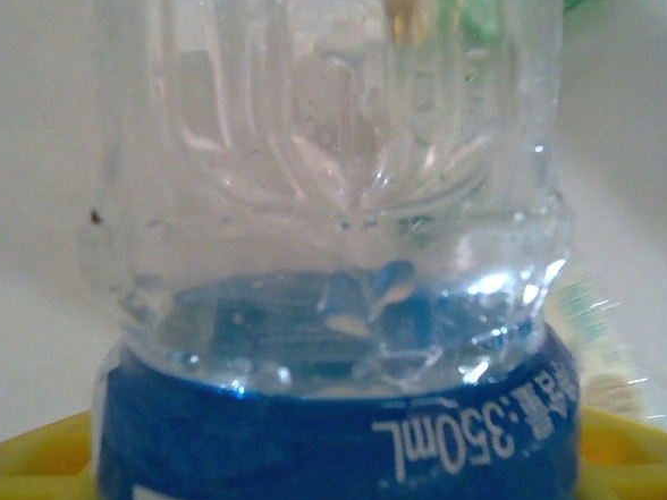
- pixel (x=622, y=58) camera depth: 25.1cm
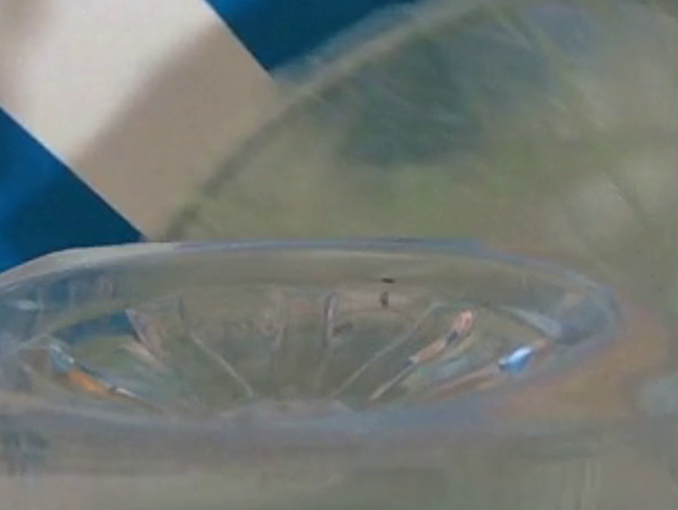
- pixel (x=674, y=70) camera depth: 29.7cm
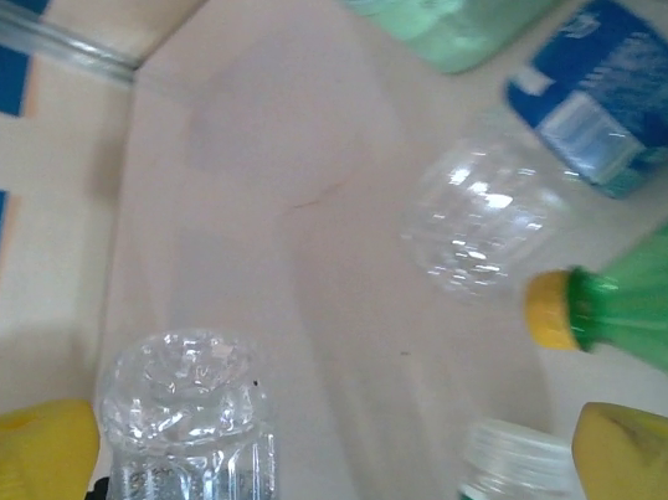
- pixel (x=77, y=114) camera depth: 73.1cm
